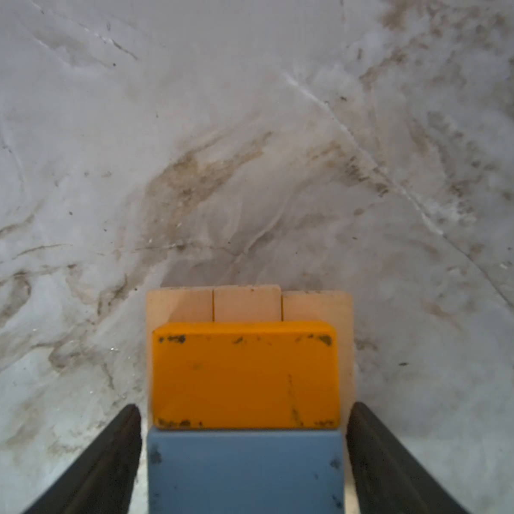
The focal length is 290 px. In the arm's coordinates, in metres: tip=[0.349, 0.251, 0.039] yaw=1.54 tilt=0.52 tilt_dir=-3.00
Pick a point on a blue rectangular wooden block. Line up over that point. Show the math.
Blue rectangular wooden block: at (246, 472)
Spot straight below the gripper: (242, 419)
Offset right in the image ≈ 0.001 m
Offset up in the image ≈ -0.011 m
Image right, in the arm's axes = (cos(yaw), sin(yaw)) = (cos(1.54), sin(1.54)) = (0.031, 1.000)
Image up, in the arm's axes = (-sin(yaw), cos(yaw)) = (-1.000, 0.031)
Move = offset right × image right + offset up × image up = 0.001 × (0.031, 1.000) + (-0.011) × (-1.000, 0.031) = (0.011, 0.001) m
Goal = tip + move = (0.349, 0.251) + (0.011, 0.001) = (0.360, 0.252) m
Distance to move = √(0.011² + 0.001²) = 0.011 m
Lined up before the move (within 0.02 m)? 0.011 < 0.02, so yes
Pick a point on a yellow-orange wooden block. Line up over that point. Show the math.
Yellow-orange wooden block: at (243, 373)
Spot straight below the gripper: (242, 419)
Offset right in the image ≈ 0.001 m
Offset up in the image ≈ 0.016 m
Image right, in the arm's axes = (cos(yaw), sin(yaw)) = (cos(1.54), sin(1.54)) = (0.031, 1.000)
Image up, in the arm's axes = (-sin(yaw), cos(yaw)) = (-1.000, 0.031)
Move = offset right × image right + offset up × image up = 0.001 × (0.031, 1.000) + 0.016 × (-1.000, 0.031) = (-0.016, 0.001) m
Goal = tip + move = (0.349, 0.251) + (-0.016, 0.001) = (0.333, 0.252) m
Distance to move = √((-0.016)² + 0.001²) = 0.016 m
Lined up before the move (within 0.02 m)? 0.016 < 0.02, so yes
